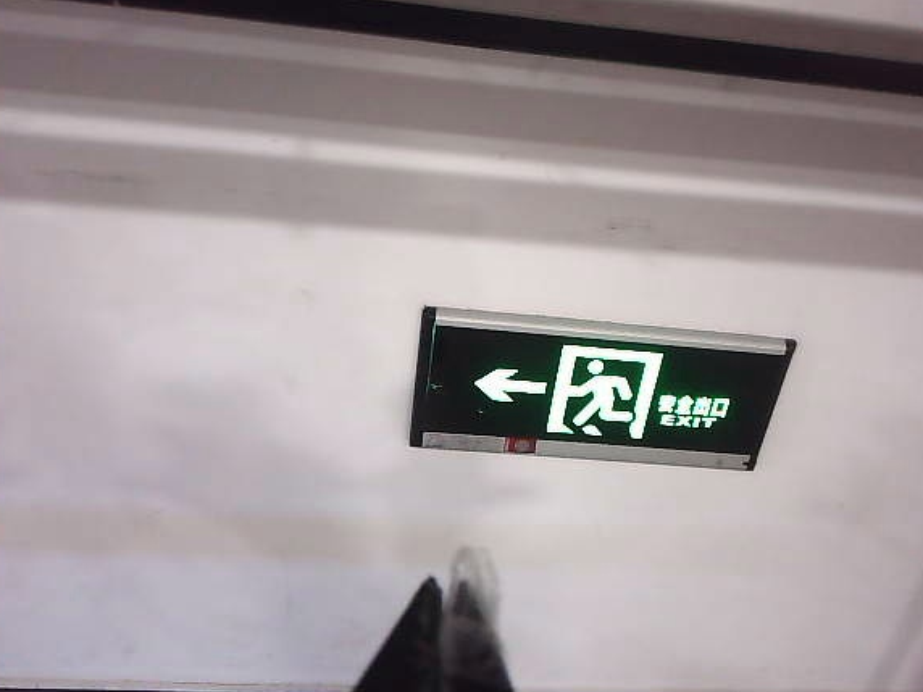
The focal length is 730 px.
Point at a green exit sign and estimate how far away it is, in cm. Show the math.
Position in the image: (507, 383)
Edges: (417, 376), (774, 407)
Size in the image = sqrt((774 - 417)**2 + (407 - 376)**2) = 358 px
True size ~ 30.9 cm
Depth = focal length * true size / size in the image = 730 * 30.9 / 358 = 63.0 cm
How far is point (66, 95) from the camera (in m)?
0.51
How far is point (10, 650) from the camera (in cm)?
71.8
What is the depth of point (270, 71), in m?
0.51
